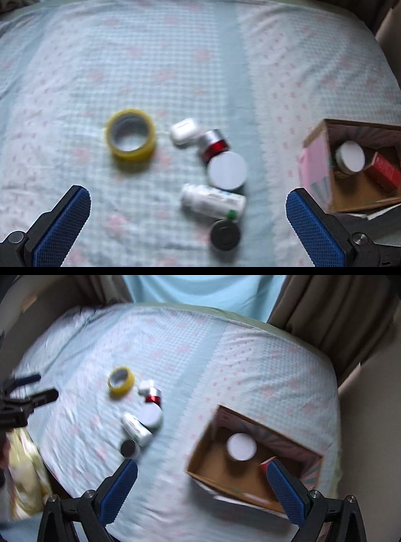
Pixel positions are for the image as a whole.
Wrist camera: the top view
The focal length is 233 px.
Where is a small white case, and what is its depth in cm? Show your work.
Position in the image: (184, 131)
Edge pixels: (171, 139), (199, 126)
Size in the image = √((199 - 171)² + (139 - 126)²) = 31 px
True size ≈ 6.3 cm
Distance from the camera = focal length · true size / size in the image = 233 · 6.3 / 31 = 47.4 cm
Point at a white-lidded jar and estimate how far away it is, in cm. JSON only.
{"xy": [350, 155], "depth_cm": 39.3}
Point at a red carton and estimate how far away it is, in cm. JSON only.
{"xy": [385, 172], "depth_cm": 38.3}
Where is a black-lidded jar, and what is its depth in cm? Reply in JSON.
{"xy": [226, 234], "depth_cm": 35.3}
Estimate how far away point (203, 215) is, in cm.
40.5
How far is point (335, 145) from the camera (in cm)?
43.3
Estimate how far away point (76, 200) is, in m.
0.090
